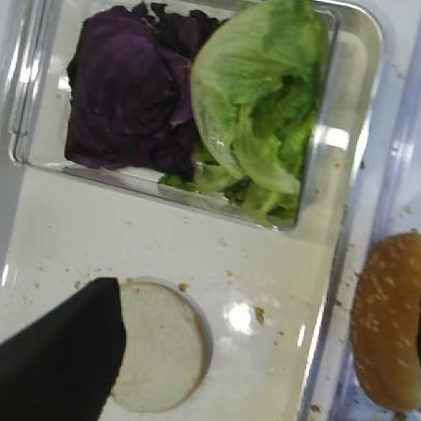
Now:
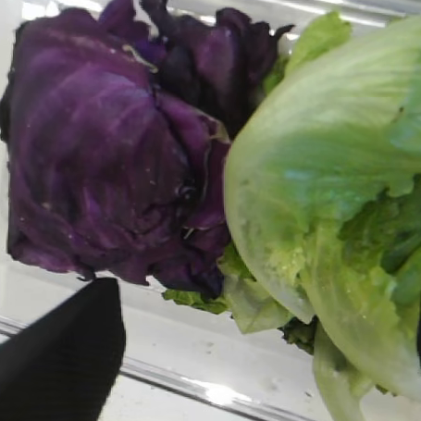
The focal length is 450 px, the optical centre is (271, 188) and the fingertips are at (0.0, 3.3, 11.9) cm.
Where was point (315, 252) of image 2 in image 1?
[239, 128]
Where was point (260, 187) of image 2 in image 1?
[207, 84]
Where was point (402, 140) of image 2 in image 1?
[269, 53]
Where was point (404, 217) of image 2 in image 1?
[286, 111]
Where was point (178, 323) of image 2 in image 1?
[166, 205]
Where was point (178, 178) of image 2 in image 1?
[167, 86]
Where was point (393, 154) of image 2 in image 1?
[268, 63]
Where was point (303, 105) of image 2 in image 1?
[224, 39]
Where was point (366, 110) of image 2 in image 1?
[251, 39]
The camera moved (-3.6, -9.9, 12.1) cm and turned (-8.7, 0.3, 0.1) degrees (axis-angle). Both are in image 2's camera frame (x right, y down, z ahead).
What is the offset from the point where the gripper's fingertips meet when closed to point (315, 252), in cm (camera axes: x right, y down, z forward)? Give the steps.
In image 1: (239, 128)
Lens distortion: small
Without the rotation = (239, 128) rotated by (8.7, -0.3, -0.1) degrees = (235, 56)
Parallax in y = 56 - 252 = -196 px
Pixels from centre = 56 - 188 = -132 px
Depth = (focal length * move down - pixels from centre * move ahead) / parallax = (450 * (-9.9) - (-132) * 12.1) / (-196) = (-4455 - (-1597.2)) / (-196) = -2857.8 / (-196) = 14.6 cm
Right of the camera = (x - centre x) * depth / focal length = (315 - 271) * 14.6 / 450 = 1.4 cm
Down from the camera = (y - centre y) * depth / focal length = (252 - 188) * 14.6 / 450 = 2.1 cm
From the fingertips = (right, down, depth) - fingertips = (1.4, 2.1, 14.6) - (0.0, 3.3, 11.9) = (1.4, -1.2, 2.7) cm
If I closed now, would that point be between the fingertips? no
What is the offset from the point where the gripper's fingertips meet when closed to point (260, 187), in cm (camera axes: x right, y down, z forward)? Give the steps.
In image 1: (207, 84)
Lens distortion: small
Without the rotation = (207, 84) rotated by (8.7, -0.3, -0.1) degrees = (201, 9)
Parallax in y = 9 - 187 = -178 px
Pixels from centre = 9 - 188 = -179 px
Depth = (focal length * move down - pixels from centre * move ahead) / parallax = (450 * (-9.9) - (-179) * 12.1) / (-178) = (-4455 - (-2165.9)) / (-178) = -2289.1 / (-178) = 12.9 cm
Right of the camera = (x - centre x) * depth / focal length = (260 - 271) * 12.9 / 450 = -0.3 cm
Down from the camera = (y - centre y) * depth / focal length = (187 - 188) * 12.9 / 450 = 0.0 cm
From the fingertips = (right, down, depth) - fingertips = (-0.3, 0.0, 12.9) - (0.0, 3.3, 11.9) = (-0.3, -3.3, 1.0) cm
If I closed now, would that point be between the fingertips? no
